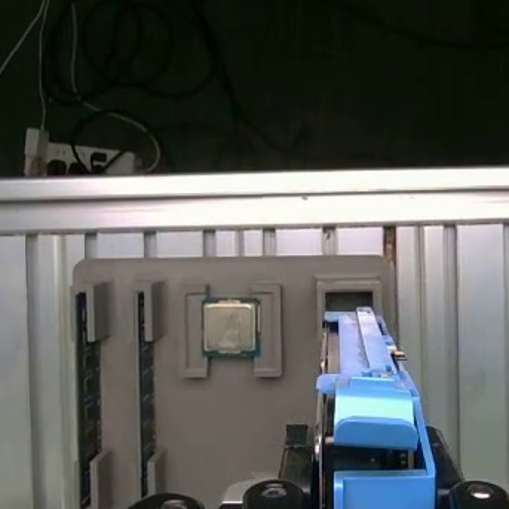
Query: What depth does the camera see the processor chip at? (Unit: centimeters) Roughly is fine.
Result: 37
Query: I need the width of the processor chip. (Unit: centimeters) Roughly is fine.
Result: 3
